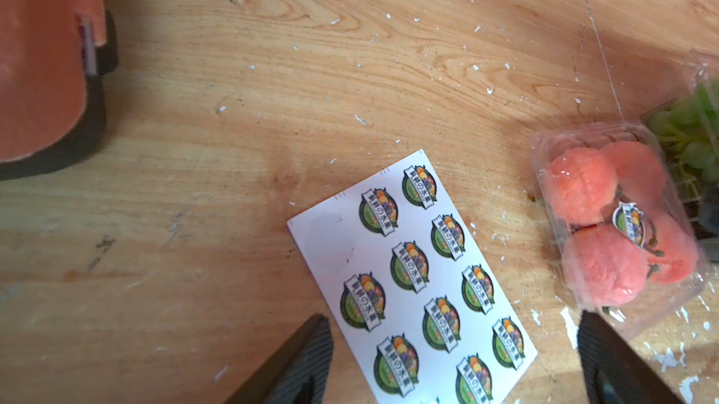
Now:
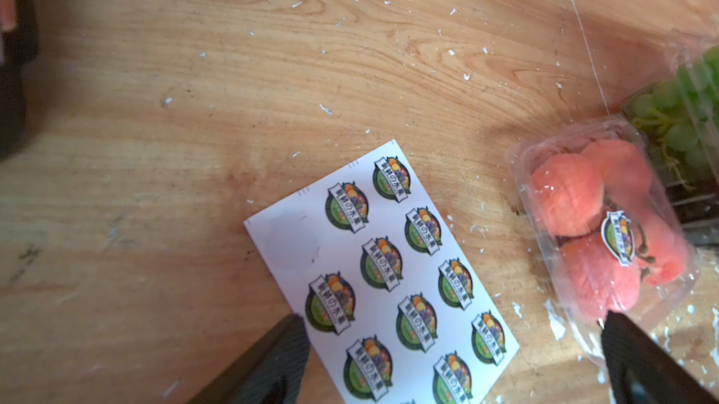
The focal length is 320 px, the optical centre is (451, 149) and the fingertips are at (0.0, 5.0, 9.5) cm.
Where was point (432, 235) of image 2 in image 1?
[456, 241]
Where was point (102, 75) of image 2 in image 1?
[167, 84]
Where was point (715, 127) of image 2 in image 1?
out of view
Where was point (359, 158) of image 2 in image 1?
[390, 166]
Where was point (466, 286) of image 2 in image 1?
[487, 292]
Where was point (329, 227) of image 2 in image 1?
[362, 230]
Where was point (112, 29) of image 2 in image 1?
[176, 43]
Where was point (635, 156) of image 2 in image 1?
[651, 157]
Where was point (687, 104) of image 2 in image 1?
[705, 122]
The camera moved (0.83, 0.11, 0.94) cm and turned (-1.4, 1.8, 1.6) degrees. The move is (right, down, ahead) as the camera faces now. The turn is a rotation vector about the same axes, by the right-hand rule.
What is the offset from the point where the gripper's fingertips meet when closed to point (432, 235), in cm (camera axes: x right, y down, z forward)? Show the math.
Same point in image 1: (456, 241)
Lens distortion: small
With the camera's turn undone = (456, 241) rotated by (1.4, -1.8, -1.6) degrees = (448, 233)
Shift in x = 448 - 432 = 16 px
Pixels from centre = 448 - 451 = -3 px
Depth = (focal length * move right - pixels from centre * move ahead) / shift = (320 * 0.83 - (-3) * 0.94) / 16 = (265.6 - (-2.82)) / 16 = 268.42 / 16 = 16.8 cm
Right of the camera: about -1.0 cm
Down from the camera: about 4.3 cm
From the fingertips = (right, down, depth) - fingertips = (-1.0, 4.3, 16.8) - (0.0, 5.0, 9.5) = (-1.0, -0.7, 7.3) cm
Between the fingers? no
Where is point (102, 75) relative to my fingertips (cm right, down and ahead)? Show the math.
Same point in image 1: (167, 84)
Lens distortion: small
With the camera's turn undone = (167, 84) rotated by (1.4, -1.8, -1.6) degrees = (145, 82)
Shift in x = 145 - 102 = 43 px
Pixels from centre = 145 - 451 = -306 px
Depth = (focal length * move right - pixels from centre * move ahead) / shift = (320 * 0.83 - (-306) * 0.94) / 43 = (265.6 - (-287.64)) / 43 = 553.24 / 43 = 12.9 cm
Right of the camera: about -14.1 cm
Down from the camera: about -2.8 cm
From the fingertips = (right, down, depth) - fingertips = (-14.1, -2.8, 12.9) - (0.0, 5.0, 9.5) = (-14.1, -7.8, 3.4) cm
Between the fingers? no
